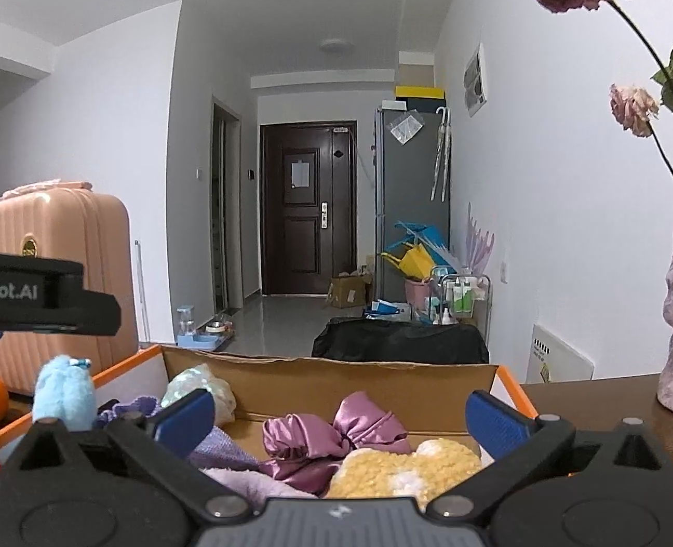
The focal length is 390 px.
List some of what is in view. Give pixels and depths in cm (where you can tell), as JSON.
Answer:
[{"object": "pouch", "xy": [200, 384]}, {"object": "purple satin bow", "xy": [335, 434], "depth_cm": 23.0}, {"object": "blue plush toy", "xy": [63, 391], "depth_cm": 16.2}]

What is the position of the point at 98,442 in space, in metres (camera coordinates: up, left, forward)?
(-0.039, 0.056, 0.072)

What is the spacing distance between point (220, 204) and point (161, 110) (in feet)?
4.502

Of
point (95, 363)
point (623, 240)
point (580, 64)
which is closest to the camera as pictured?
point (95, 363)

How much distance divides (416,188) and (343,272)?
2083 mm

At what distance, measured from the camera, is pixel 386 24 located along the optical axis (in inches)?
113.84

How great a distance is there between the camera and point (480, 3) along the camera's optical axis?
1618 millimetres

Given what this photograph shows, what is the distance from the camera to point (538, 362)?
116.5 cm

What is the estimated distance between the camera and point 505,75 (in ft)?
4.733

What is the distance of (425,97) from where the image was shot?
9.085ft

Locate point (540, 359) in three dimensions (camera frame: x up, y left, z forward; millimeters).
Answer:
(-280, -687, 1147)

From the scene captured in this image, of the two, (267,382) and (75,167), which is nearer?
(267,382)

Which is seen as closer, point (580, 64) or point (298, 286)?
point (580, 64)

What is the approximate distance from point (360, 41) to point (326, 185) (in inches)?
70.77

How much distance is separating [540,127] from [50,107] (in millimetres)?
3507

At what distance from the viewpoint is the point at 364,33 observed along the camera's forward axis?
3.107m

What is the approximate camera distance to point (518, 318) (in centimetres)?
142.4

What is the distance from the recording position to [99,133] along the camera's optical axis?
240.7cm
